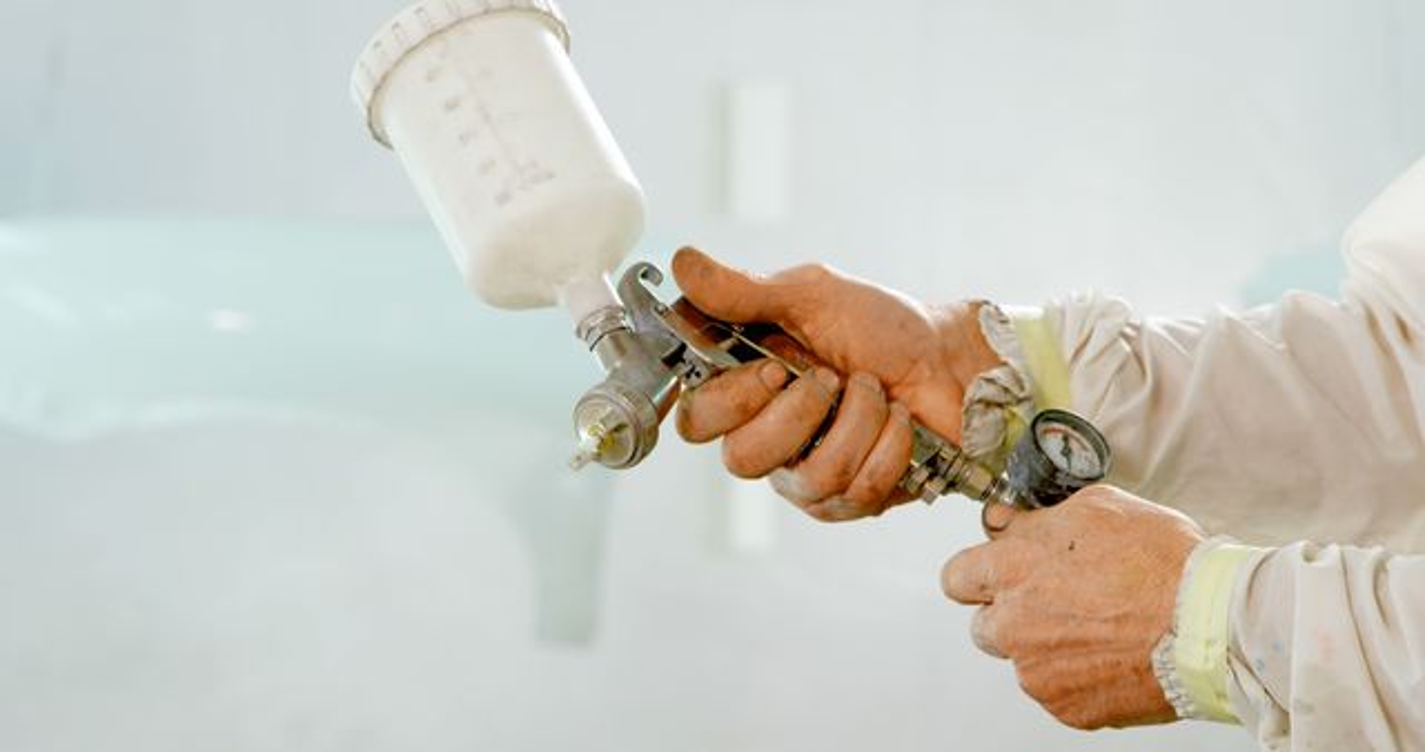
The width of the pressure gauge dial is 43 mm.
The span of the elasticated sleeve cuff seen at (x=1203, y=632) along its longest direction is 72 mm.
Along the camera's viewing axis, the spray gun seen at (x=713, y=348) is 950 mm out.
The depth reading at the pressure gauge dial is 894 mm.
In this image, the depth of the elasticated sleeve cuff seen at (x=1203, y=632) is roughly 839 mm.
